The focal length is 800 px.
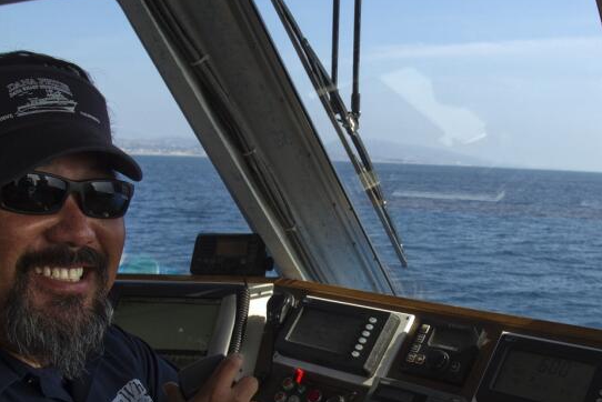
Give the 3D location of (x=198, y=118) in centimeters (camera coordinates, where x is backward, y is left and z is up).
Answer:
(-271, 33, 26)

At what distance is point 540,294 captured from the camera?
291 centimetres

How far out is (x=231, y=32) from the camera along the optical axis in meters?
2.58

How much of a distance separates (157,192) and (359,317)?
342cm

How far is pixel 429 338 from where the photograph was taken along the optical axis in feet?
6.13

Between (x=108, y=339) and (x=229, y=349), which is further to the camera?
(x=229, y=349)

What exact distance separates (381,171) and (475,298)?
2.26 feet

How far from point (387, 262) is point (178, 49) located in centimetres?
102

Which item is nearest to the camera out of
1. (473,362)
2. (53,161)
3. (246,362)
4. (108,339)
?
(53,161)

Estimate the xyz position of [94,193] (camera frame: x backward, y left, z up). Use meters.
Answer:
(-1.19, 0.29, 0.01)

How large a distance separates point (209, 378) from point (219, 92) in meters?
1.54

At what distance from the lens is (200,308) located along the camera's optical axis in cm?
236

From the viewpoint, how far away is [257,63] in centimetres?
261

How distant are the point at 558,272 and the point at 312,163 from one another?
1.03 m

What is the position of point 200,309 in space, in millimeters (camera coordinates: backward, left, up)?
(-2363, 289, -318)

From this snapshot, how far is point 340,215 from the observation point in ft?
9.20

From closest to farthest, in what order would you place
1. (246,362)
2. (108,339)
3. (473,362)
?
1. (108,339)
2. (473,362)
3. (246,362)

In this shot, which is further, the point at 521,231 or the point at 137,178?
the point at 521,231

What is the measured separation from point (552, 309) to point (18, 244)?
2203 millimetres

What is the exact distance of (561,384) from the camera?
1562 millimetres

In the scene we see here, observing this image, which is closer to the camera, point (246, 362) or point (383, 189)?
point (246, 362)

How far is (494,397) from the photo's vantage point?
163 cm

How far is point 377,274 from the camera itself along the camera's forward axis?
2.95 m
